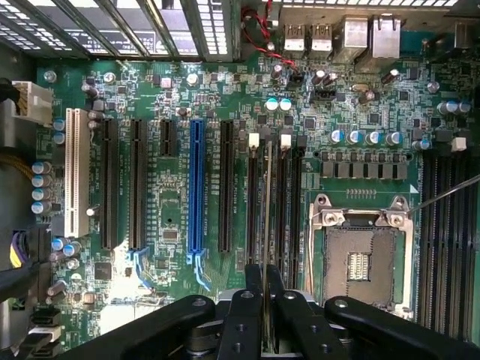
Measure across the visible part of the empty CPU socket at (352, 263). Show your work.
Physical size ≈ 4.8 cm
Edges: (326, 261), (392, 267)
Size in pixels = √((392 - 326)² + (267 - 261)²) = 66 px
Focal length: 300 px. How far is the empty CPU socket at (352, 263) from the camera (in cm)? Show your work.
Distance = focal length × physical size / size in pixels = 300 × 4.8 / 66 = 21.8 cm
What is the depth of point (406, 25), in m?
0.186
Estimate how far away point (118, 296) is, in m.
0.211
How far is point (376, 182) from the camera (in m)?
0.209
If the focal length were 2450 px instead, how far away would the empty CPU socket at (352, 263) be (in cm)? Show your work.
Distance = focal length × physical size / size in pixels = 2450 × 4.8 / 66 = 178.2 cm
